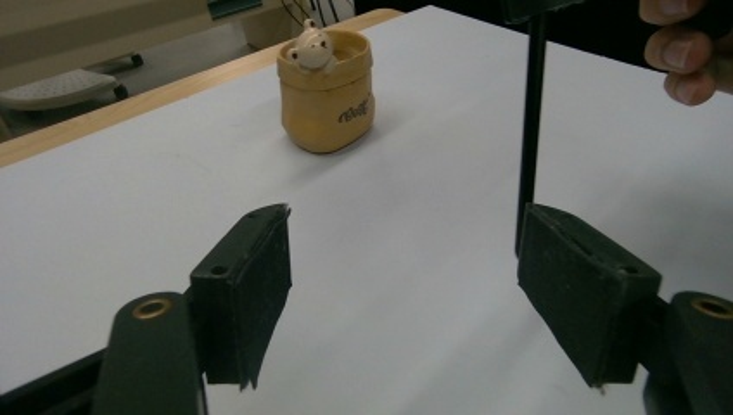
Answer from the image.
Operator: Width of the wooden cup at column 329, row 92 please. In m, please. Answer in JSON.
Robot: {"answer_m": 0.074}
